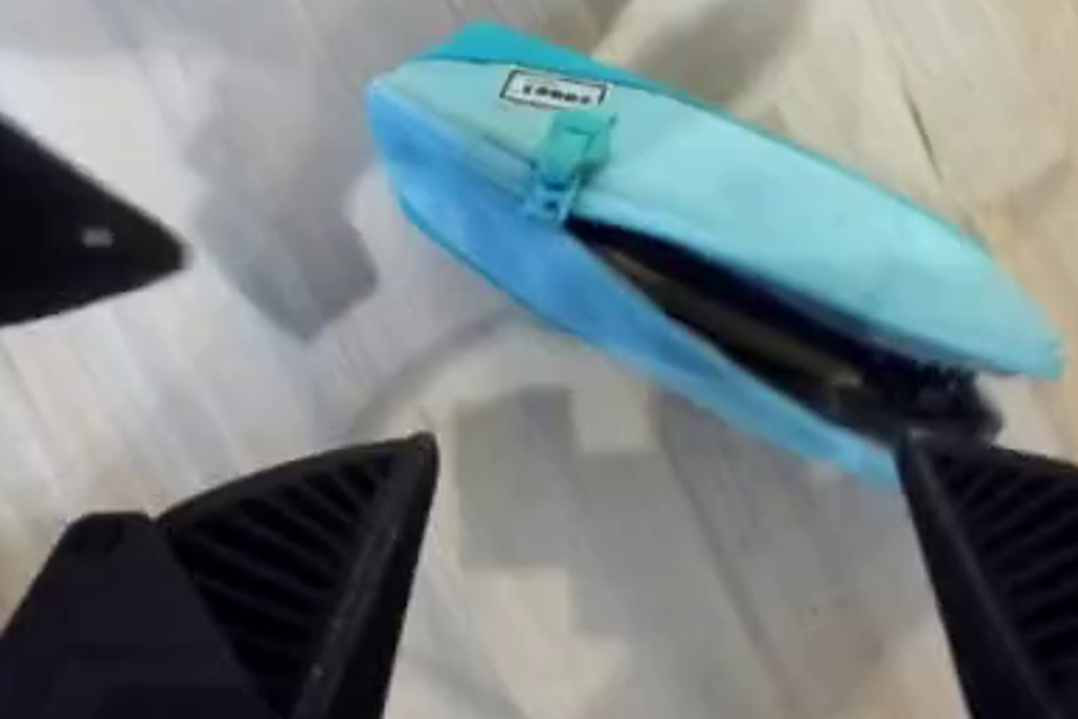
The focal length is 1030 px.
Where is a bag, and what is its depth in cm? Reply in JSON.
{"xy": [708, 251], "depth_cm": 28.8}
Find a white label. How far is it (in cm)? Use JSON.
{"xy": [551, 94], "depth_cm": 32.0}
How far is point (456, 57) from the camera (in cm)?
33.8
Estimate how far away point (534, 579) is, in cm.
39.4
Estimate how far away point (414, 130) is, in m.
0.306
